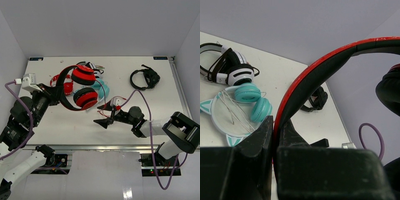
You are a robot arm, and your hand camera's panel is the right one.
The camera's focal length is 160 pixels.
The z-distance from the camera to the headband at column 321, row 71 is 4.7 inches.
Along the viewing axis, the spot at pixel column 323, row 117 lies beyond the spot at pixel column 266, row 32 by 4.4 inches.
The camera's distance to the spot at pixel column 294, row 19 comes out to 28.0 inches.
